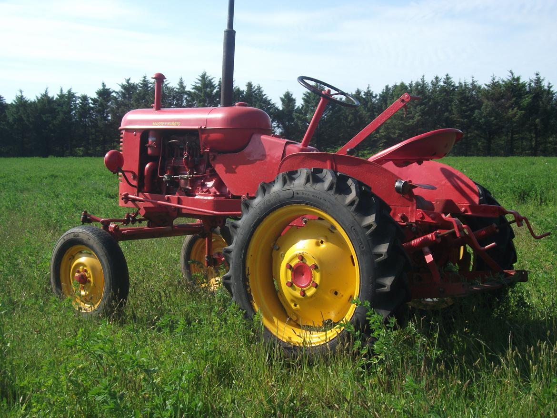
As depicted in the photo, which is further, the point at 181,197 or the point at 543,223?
the point at 543,223

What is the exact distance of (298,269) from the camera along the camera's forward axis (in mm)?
3053

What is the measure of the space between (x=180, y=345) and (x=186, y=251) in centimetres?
263

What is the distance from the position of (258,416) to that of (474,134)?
54.8 metres

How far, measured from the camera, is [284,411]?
2.30 meters

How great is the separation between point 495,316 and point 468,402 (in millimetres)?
1133

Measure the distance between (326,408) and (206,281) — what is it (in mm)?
2551

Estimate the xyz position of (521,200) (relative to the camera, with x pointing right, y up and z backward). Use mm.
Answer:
(5614, 203, -11062)

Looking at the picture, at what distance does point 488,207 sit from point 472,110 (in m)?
53.0

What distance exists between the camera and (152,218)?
5.02 metres

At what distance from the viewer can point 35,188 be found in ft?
54.8

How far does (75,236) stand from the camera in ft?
13.9

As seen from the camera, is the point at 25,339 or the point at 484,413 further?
the point at 25,339

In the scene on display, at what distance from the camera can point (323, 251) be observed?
9.78 feet

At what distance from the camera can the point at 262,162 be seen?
4086 mm

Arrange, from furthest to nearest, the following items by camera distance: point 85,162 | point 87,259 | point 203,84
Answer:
point 203,84, point 85,162, point 87,259

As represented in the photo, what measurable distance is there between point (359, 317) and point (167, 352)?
114cm

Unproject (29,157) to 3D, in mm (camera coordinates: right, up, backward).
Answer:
(-24737, 5080, -47531)

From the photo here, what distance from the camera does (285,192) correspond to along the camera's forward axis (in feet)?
9.73

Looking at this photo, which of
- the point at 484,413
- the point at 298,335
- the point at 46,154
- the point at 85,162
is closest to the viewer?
the point at 484,413

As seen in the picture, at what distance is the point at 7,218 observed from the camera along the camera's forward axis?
30.3ft

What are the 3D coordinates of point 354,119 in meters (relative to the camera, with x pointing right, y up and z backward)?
(7.23, 8.45, -45.31)

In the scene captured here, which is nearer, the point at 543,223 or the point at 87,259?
the point at 87,259
